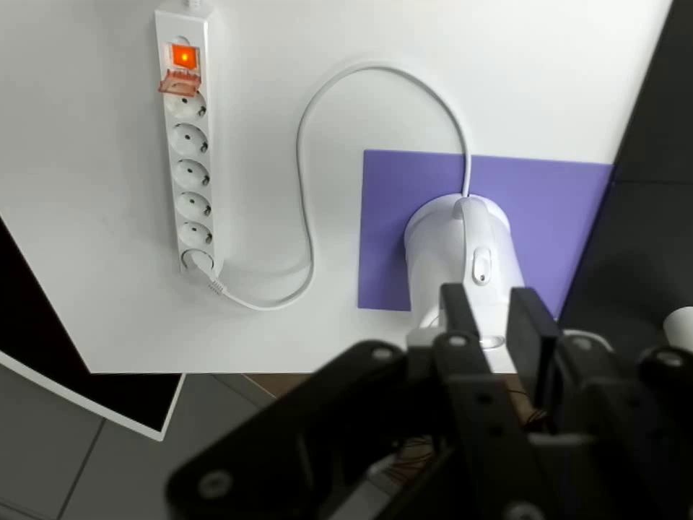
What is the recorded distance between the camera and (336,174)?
63.1 centimetres

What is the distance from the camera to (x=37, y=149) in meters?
0.636

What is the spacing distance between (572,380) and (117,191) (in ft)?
2.146

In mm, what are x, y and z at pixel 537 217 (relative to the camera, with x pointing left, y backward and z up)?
(-240, -647, 53)

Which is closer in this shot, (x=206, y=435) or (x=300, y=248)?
(x=300, y=248)

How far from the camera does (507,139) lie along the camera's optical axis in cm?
58.4

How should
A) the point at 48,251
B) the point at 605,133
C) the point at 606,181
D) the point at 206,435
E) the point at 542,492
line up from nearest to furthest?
the point at 542,492, the point at 605,133, the point at 606,181, the point at 48,251, the point at 206,435

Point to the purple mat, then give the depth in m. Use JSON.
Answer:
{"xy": [557, 216], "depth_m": 0.643}

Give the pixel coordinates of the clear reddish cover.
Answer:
[180, 84]

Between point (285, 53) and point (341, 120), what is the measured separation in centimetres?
8.9

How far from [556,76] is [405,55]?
0.521 ft

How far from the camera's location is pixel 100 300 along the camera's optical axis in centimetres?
78.9

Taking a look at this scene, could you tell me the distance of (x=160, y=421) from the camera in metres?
1.425

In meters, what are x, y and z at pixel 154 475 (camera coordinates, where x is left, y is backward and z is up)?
(0.516, -1.481, -0.583)

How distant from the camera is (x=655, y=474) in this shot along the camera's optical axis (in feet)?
0.242

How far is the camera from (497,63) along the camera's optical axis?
533 mm

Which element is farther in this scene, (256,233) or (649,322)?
(649,322)

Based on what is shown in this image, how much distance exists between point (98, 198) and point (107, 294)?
6.56 inches

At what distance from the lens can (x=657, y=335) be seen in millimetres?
759

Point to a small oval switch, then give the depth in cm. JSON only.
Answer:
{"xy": [482, 265], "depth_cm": 48.4}
